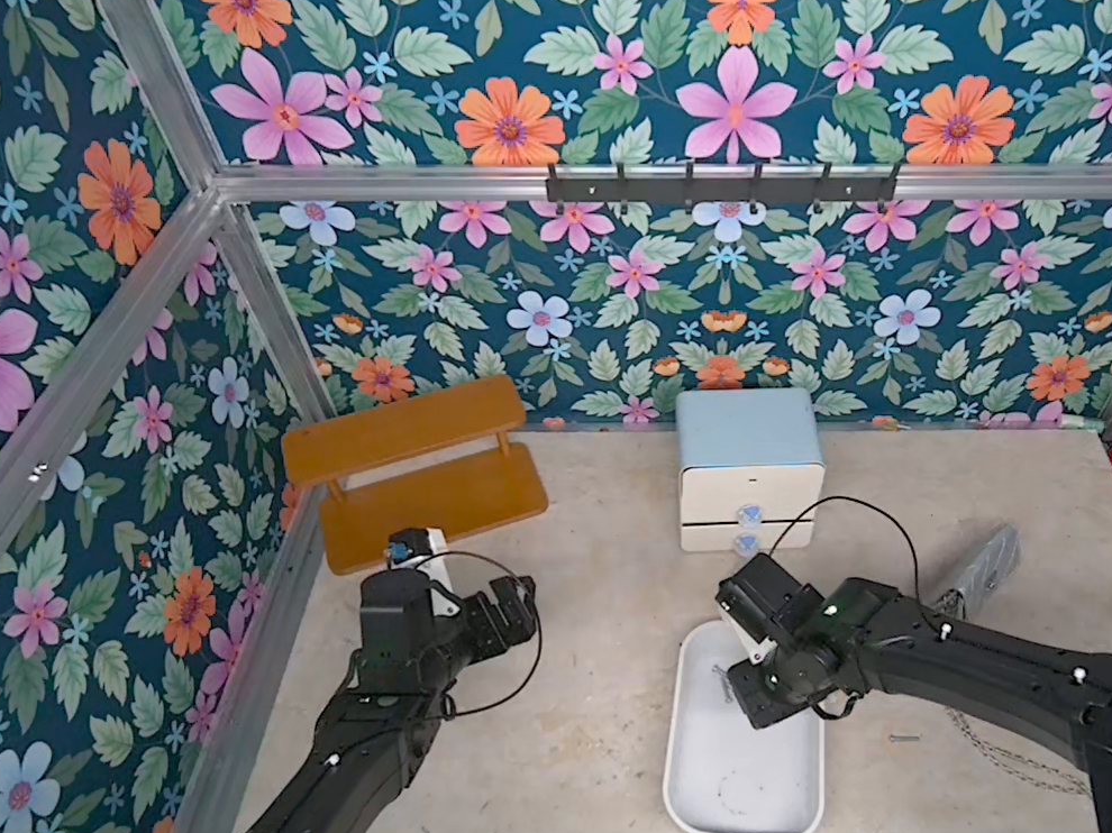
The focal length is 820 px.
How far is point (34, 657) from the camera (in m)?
0.73
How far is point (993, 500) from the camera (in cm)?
114.6
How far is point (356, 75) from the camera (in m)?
0.87
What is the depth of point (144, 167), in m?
0.86
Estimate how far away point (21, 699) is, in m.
0.71
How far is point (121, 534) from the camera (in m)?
0.84
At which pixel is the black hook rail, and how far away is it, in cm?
(621, 188), 93.3 cm
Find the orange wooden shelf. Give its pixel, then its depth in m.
(504, 485), 1.161 m
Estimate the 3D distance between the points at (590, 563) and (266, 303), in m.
0.54
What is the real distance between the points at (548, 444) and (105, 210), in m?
0.60
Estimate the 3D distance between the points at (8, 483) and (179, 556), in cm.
28.8
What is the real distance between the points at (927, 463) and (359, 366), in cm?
82.7
